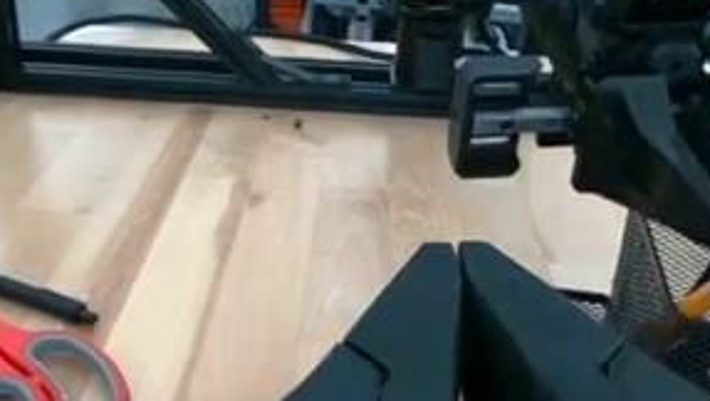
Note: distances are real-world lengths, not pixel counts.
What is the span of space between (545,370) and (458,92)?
0.289m

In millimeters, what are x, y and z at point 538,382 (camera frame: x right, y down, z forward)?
(15, 15, 69)

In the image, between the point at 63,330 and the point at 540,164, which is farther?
the point at 540,164

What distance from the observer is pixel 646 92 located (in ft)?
1.059

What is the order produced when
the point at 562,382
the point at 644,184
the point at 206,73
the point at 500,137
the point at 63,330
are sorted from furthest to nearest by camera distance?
the point at 206,73 > the point at 63,330 > the point at 500,137 > the point at 644,184 > the point at 562,382

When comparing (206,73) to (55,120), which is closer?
(55,120)

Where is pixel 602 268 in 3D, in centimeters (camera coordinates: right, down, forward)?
(14.7, 4.0, 47.6)

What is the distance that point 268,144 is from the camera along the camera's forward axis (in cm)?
59.7

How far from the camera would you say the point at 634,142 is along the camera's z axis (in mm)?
313

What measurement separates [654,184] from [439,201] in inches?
9.31

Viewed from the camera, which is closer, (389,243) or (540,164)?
(389,243)

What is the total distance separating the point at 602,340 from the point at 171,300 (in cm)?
37.7

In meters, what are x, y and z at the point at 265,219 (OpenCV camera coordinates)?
(-0.055, 0.011, 0.507)

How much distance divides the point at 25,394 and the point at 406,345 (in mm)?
319

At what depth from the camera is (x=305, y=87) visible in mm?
652

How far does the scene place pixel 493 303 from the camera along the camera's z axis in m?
0.084

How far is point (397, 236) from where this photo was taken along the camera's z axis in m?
0.497

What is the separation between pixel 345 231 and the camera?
50.0 centimetres

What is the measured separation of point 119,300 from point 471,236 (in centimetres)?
21.1

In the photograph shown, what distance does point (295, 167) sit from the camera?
569 millimetres

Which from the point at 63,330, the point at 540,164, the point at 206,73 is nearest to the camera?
the point at 63,330

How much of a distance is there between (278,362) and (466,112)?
15.2cm

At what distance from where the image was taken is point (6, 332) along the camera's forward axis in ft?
1.271
